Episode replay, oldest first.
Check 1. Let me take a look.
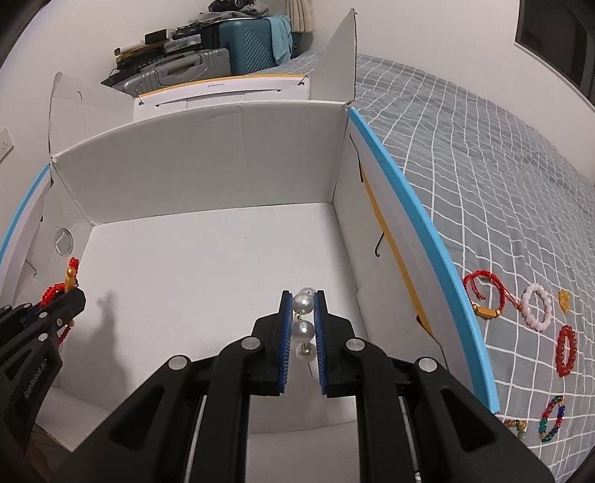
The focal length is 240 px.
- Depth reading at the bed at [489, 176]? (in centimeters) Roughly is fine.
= 38
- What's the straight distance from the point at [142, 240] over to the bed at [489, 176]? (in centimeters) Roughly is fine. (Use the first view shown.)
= 63
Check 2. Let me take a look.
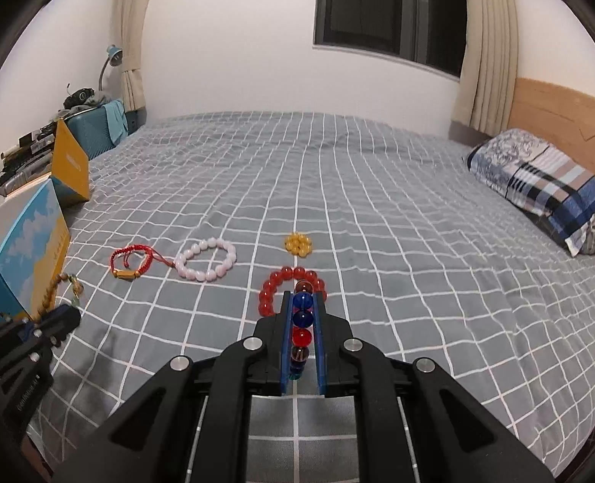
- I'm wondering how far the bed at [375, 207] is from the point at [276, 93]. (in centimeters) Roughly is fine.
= 90
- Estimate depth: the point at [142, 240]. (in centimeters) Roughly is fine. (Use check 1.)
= 23
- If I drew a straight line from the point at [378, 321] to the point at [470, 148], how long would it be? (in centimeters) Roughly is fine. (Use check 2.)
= 120
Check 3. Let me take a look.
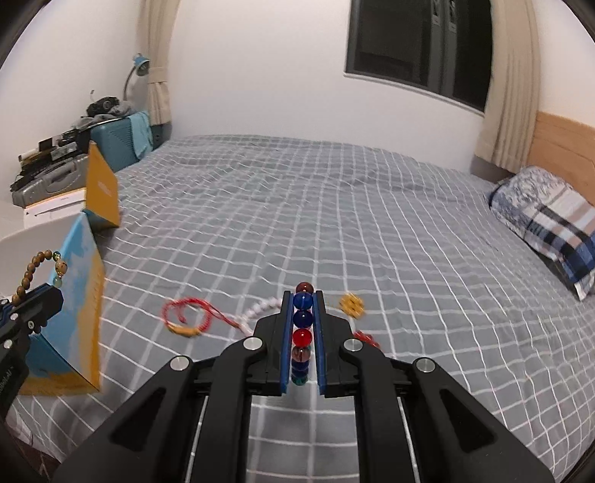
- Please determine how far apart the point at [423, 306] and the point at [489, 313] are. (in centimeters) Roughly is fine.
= 14
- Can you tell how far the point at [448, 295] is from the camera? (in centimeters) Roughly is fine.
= 33
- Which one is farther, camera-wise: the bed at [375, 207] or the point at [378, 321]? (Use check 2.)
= bed at [375, 207]
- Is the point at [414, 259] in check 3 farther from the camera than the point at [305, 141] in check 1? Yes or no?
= yes
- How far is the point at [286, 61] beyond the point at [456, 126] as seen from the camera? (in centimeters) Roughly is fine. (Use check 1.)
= 29
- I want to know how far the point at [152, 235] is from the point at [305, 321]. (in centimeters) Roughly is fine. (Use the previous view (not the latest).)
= 29
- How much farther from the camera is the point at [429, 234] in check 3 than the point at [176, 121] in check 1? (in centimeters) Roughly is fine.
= 38
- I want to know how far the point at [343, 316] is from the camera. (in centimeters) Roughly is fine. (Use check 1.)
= 19
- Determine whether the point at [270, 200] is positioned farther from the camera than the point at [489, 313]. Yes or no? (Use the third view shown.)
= yes
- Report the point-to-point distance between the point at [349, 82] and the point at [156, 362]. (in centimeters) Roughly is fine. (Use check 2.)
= 121
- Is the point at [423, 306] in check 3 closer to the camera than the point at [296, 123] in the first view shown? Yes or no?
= no
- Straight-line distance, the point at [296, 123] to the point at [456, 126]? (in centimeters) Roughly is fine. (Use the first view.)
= 64
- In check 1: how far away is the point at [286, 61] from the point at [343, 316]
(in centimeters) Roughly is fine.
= 108
